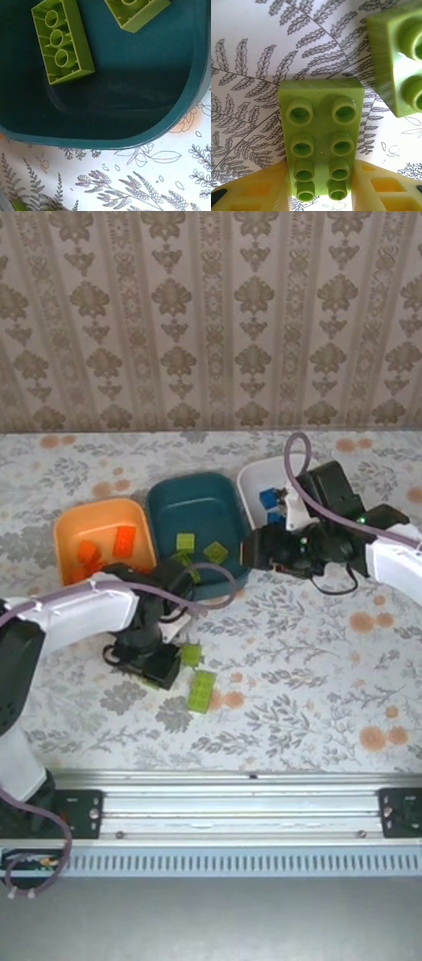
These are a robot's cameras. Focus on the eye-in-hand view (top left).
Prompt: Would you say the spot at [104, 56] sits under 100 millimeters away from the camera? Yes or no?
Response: no

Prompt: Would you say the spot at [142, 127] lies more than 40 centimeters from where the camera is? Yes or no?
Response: no

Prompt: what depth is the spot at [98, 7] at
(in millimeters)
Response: about 248 millimeters

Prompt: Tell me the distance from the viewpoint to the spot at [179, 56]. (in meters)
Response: about 0.215 meters

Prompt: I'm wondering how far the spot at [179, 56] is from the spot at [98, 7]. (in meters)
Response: about 0.075 meters

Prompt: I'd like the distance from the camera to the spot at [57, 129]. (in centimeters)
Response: about 21.4 centimeters

